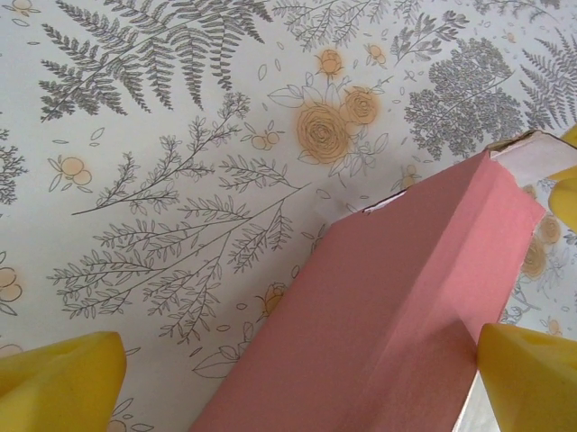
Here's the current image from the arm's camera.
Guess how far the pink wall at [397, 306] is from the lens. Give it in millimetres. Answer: 91 mm
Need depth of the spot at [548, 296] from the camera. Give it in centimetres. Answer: 30.9 cm
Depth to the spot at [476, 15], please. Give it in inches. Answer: 13.1 in
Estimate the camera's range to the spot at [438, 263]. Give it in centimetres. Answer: 9.4 cm
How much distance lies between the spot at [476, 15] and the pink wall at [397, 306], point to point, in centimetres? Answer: 35.7 cm
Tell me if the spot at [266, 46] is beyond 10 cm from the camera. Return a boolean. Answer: True
